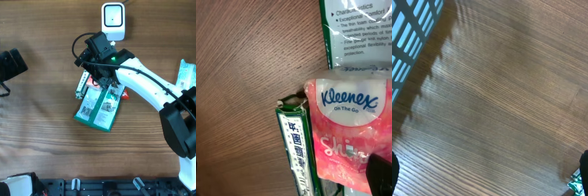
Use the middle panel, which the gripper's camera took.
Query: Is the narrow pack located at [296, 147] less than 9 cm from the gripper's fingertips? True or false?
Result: True
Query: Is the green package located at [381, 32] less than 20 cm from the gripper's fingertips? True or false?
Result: True
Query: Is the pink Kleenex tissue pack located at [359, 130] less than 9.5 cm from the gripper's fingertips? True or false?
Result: True
